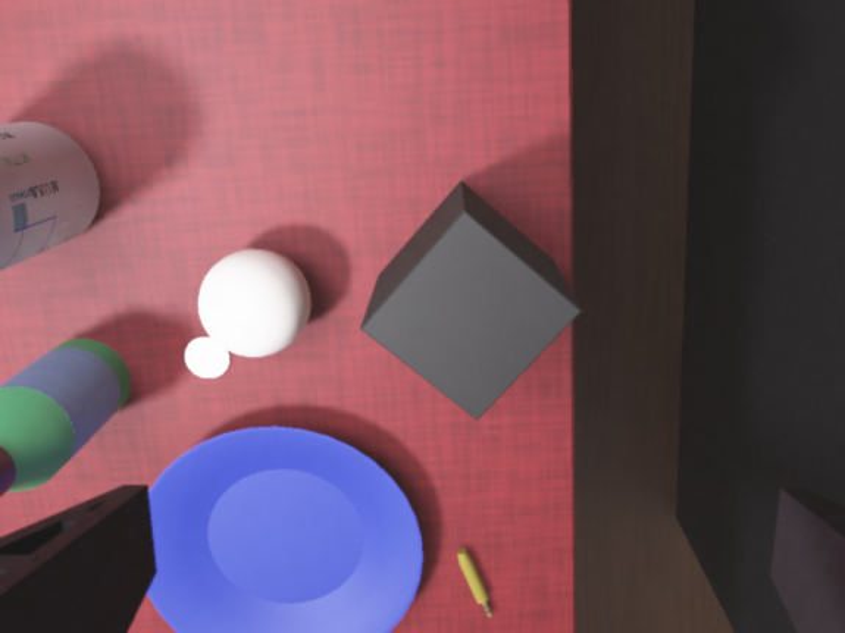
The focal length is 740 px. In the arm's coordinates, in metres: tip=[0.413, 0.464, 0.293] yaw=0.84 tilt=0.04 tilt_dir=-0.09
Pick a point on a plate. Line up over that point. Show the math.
Plate: pixel (281, 538)
Spot straight below the gripper: (454, 245)
Error right in the picture ≈ -0.107 m
Error up in the picture ≈ -0.206 m
Picture right, in the arm's axes = (cos(yaw), sin(yaw)) = (cos(0.84), sin(0.84)) = (0.667, 0.745)
Picture up, in the arm's axes = (-sin(yaw), cos(yaw)) = (-0.745, 0.667)
Move = error right · picture right + error up · picture up = -0.107 · (0.667, 0.745) + (-0.206) · (-0.745, 0.667) = (0.082, -0.217) m
Target = tip + move = (0.413, 0.464) + (0.082, -0.217) = (0.495, 0.247) m
Distance to move = √(0.082² + (-0.217)²) = 0.232 m
Lined up already (within 0.02 m)? 0.232 ≥ 0.02, so no
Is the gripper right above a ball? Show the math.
Ball: pixel (254, 303)
Spot straight below the gripper: (454, 245)
Error right in the picture ≈ -0.098 m
Error up in the picture ≈ -0.038 m
Picture right, in the arm's axes = (cos(yaw), sin(yaw)) = (cos(0.84), sin(0.84)) = (0.667, 0.745)
Picture up, in the arm's axes = (-sin(yaw), cos(yaw)) = (-0.745, 0.667)
Move = error right · picture right + error up · picture up = -0.098 · (0.667, 0.745) + (-0.038) · (-0.745, 0.667) = (-0.037, -0.098) m
Target = tip + move = (0.413, 0.464) + (-0.037, -0.098) = (0.376, 0.366) m
Distance to move = √((-0.037)² + (-0.098)²) = 0.105 m
Lined up (within 0.02 m)? 0.105 ≥ 0.02, so no
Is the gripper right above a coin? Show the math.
Coin: pixel (206, 357)
Spot straight below the gripper: (454, 245)
Error right in the picture ≈ -0.142 m
Error up in the picture ≈ -0.087 m
Picture right, in the arm's axes = (cos(yaw), sin(yaw)) = (cos(0.84), sin(0.84)) = (0.667, 0.745)
Picture up, in the arm's axes = (-sin(yaw), cos(yaw)) = (-0.745, 0.667)
Move = error right · picture right + error up · picture up = -0.142 · (0.667, 0.745) + (-0.087) · (-0.745, 0.667) = (-0.030, -0.164) m
Target = tip + move = (0.413, 0.464) + (-0.030, -0.164) = (0.383, 0.300) m
Distance to move = √((-0.030)² + (-0.164)²) = 0.167 m
Lined up (within 0.02 m)? 0.167 ≥ 0.02, so no
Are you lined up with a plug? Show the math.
Plug: pixel (473, 579)
Spot straight below the gripper: (454, 245)
Error right in the picture ≈ 0.013 m
Error up in the picture ≈ -0.234 m
Picture right, in the arm's axes = (cos(yaw), sin(yaw)) = (cos(0.84), sin(0.84)) = (0.667, 0.745)
Picture up, in the arm's axes = (-sin(yaw), cos(yaw)) = (-0.745, 0.667)
Move = error right · picture right + error up · picture up = 0.013 · (0.667, 0.745) + (-0.234) · (-0.745, 0.667) = (0.183, -0.146) m
Target = tip + move = (0.413, 0.464) + (0.183, -0.146) = (0.596, 0.318) m
Distance to move = √(0.183² + (-0.146)²) = 0.234 m
Lined up (within 0.02 m)? 0.234 ≥ 0.02, so no
